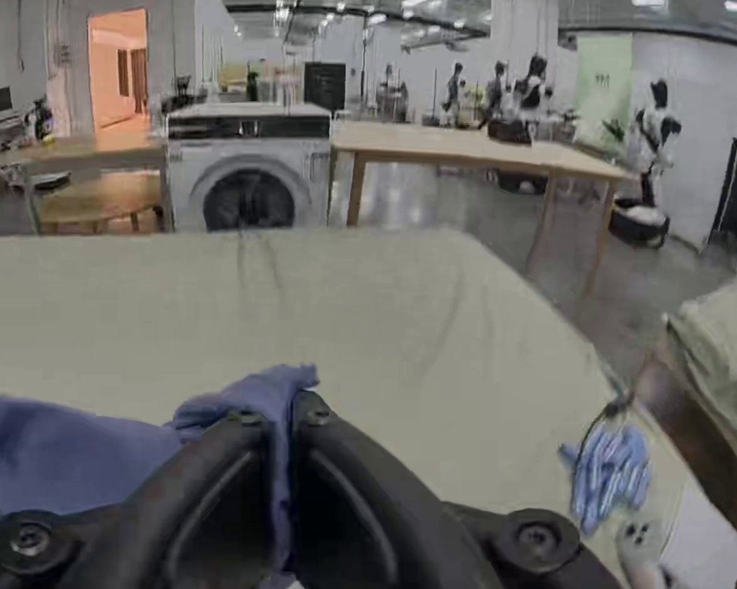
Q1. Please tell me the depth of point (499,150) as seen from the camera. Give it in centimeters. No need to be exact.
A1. The camera is 150 cm from point (499,150).

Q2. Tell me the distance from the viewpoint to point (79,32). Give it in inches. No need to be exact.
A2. 130 in, roughly.

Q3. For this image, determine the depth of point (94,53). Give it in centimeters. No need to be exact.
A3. 384 cm or so.

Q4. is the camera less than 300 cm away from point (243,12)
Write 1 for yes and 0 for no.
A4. 0

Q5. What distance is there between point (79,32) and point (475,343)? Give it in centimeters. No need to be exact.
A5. Best guess: 699 cm.

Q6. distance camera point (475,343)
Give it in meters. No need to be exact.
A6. Roughly 0.60 m from the viewpoint.

